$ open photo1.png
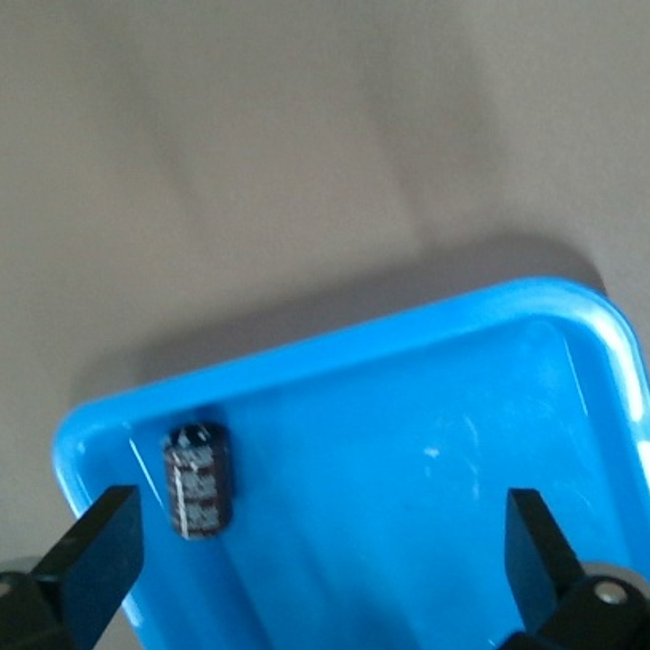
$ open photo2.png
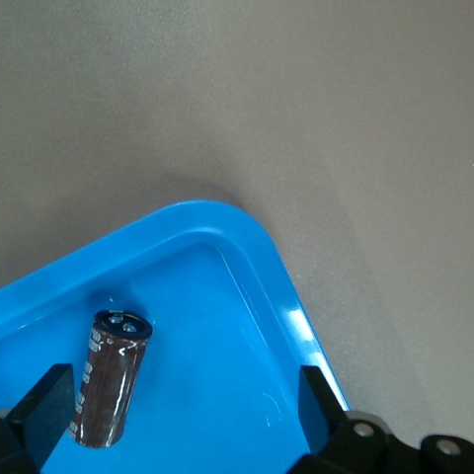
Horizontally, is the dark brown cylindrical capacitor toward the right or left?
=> left
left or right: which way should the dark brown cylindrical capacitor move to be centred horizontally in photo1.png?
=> right
